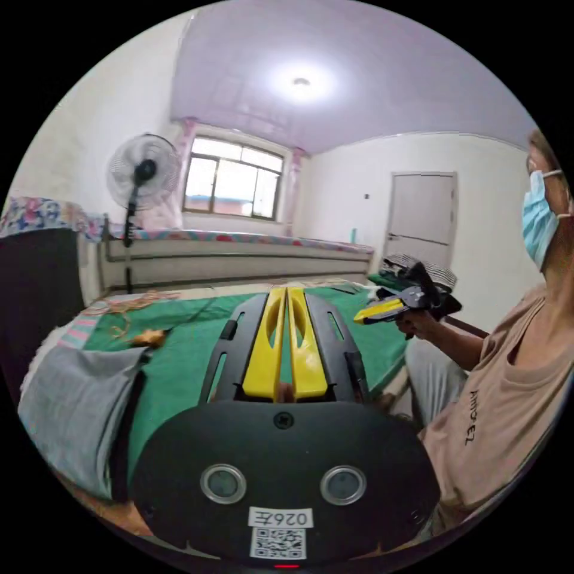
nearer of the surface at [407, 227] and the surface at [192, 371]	The surface at [192, 371]
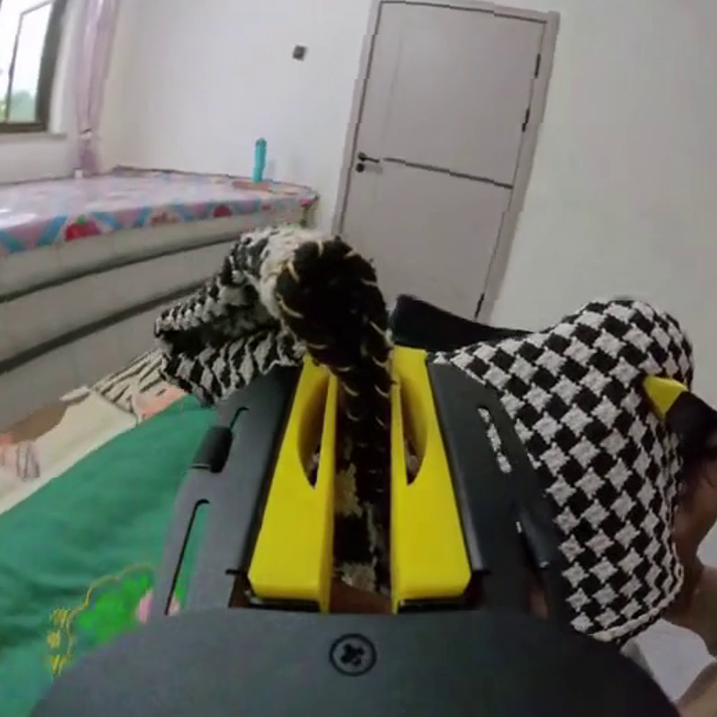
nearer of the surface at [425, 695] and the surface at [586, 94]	The surface at [425, 695]
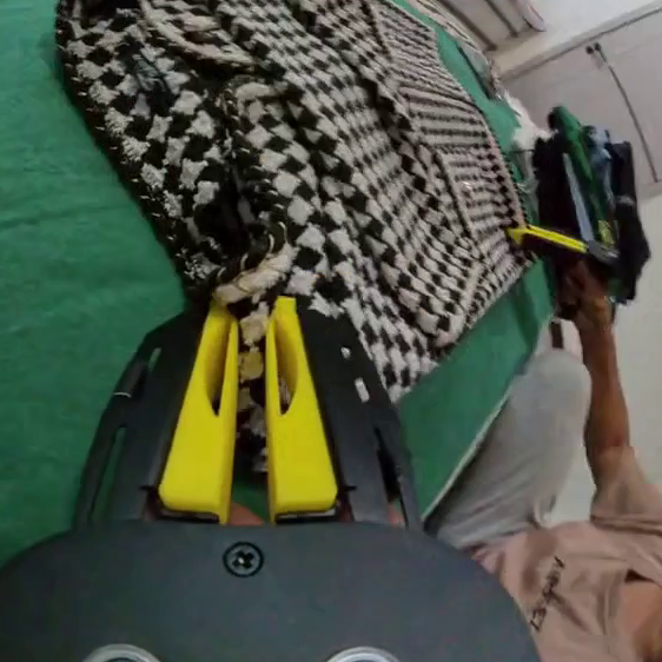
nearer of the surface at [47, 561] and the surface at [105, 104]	The surface at [47, 561]
